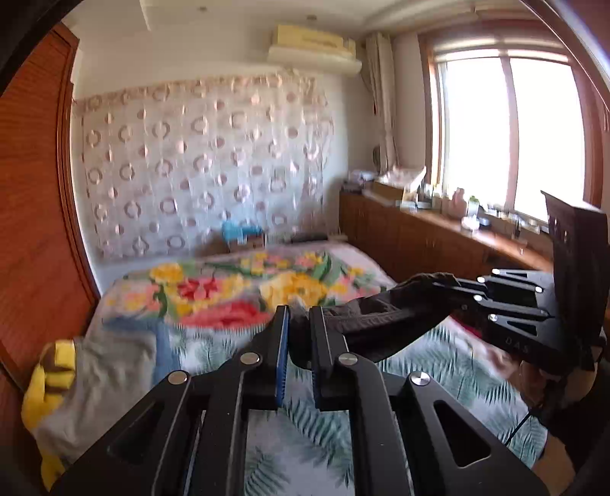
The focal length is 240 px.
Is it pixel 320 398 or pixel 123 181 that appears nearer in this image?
pixel 320 398

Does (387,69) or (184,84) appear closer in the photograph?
(184,84)

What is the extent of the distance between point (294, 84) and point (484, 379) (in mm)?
2332

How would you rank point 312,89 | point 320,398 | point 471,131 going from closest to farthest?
point 320,398 → point 471,131 → point 312,89

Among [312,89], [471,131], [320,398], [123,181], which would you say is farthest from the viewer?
[312,89]

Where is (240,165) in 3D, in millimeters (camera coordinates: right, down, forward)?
(-495, -782, 1870)

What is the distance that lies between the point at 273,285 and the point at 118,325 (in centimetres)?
85.4

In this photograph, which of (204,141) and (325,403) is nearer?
(325,403)

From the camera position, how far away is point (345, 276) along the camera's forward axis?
120.3cm

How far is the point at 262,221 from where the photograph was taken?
2.128m

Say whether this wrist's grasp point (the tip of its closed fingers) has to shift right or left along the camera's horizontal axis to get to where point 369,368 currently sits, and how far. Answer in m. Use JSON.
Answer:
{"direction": "right", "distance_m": 0.024}

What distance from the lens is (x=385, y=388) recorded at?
62 mm

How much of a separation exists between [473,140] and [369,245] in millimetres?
1335

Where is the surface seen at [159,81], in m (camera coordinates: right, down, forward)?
(-1.147, -1.447, 1.279)

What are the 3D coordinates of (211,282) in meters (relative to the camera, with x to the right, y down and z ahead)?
(-0.434, 0.126, 1.110)

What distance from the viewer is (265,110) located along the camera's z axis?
1750 mm

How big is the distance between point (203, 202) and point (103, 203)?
944 millimetres

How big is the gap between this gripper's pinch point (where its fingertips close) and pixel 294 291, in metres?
0.945

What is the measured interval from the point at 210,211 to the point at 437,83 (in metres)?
2.330

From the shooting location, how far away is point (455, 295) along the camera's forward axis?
0.144 m

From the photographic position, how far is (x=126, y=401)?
6.81 inches

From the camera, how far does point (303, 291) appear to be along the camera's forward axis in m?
1.069

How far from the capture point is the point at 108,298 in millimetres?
861

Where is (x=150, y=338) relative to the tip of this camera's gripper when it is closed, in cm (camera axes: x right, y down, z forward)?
(-21.4, 8.3, 14.7)

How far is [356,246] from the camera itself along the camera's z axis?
222.2 cm

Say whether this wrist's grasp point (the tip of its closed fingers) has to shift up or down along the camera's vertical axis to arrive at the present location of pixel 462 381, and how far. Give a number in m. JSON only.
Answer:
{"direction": "down", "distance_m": 0.194}

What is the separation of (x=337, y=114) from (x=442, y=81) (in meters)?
1.103
